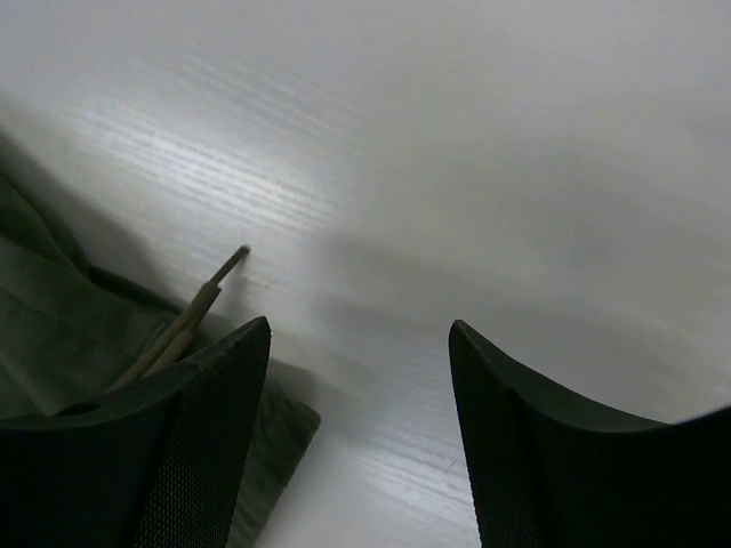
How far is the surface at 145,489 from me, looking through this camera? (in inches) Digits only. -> 2.8
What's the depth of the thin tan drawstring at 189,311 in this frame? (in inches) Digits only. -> 6.9
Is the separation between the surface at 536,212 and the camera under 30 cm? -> Yes
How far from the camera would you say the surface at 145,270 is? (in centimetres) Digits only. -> 19.0
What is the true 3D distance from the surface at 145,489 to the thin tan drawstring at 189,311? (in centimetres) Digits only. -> 11.2
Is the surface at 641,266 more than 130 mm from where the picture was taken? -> Yes
